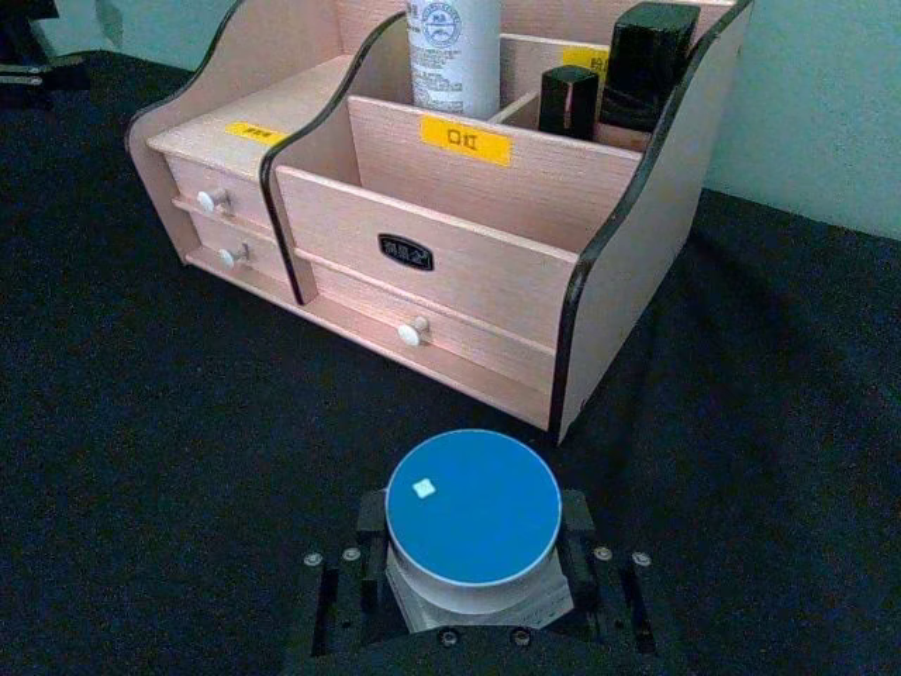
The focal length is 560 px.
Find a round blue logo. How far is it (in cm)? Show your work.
Location: (442, 24)
Edges: (423, 25), (461, 25)
Size in pixels = 461 - 423 = 38 px
Physical size ~ 1.7 cm
Distance from the camera = focal length * physical size / size in pixels = 560 * 1.7 / 38 = 25.1 cm
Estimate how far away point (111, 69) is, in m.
0.704
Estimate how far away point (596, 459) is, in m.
0.239
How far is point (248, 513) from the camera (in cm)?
23.2
